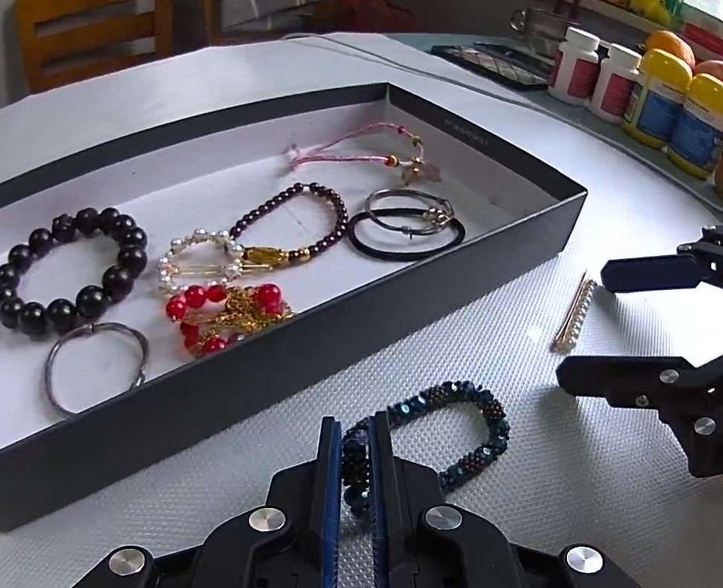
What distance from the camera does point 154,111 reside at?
35.2cm

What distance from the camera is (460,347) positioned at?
0.183 m

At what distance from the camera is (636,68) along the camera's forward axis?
1.354 ft

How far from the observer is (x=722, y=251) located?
0.537 feet

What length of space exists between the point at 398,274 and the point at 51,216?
198 mm

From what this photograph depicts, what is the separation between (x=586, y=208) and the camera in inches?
11.31

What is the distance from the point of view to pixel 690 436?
10.7 centimetres

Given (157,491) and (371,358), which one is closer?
(157,491)

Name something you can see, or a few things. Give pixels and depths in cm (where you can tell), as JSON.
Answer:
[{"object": "wooden chair", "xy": [92, 24], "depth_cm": 84.6}, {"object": "blue beaded bracelet", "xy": [469, 430]}, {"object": "dark patterned case", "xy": [494, 61], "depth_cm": 54.7}, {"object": "pearl hair clip", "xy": [574, 312], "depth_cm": 20.2}, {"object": "dark grey box", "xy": [284, 364], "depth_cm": 14.2}]

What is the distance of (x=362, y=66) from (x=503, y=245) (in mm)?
380

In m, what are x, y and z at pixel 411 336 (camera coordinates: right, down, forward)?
(0.020, 0.017, 0.185)

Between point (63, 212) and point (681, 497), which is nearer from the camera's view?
point (681, 497)

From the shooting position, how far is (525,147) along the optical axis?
1.152 ft

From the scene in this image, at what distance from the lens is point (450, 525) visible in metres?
0.073

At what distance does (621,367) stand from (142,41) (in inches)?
48.62

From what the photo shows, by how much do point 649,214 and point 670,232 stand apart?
0.024m

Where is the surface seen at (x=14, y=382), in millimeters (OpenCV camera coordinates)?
(-142, 34, 144)

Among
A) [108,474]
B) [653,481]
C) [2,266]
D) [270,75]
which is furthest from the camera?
[270,75]
